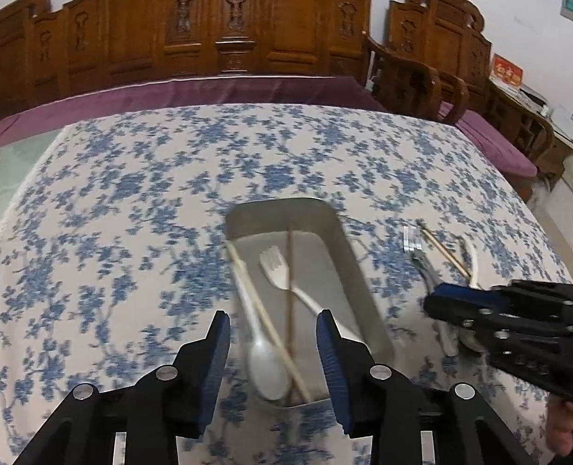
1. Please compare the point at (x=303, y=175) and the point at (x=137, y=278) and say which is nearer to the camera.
the point at (x=137, y=278)
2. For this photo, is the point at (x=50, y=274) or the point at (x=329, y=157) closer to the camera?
the point at (x=50, y=274)
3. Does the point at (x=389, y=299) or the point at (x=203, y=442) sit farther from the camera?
the point at (x=389, y=299)
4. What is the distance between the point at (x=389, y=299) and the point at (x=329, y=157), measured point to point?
0.274 m
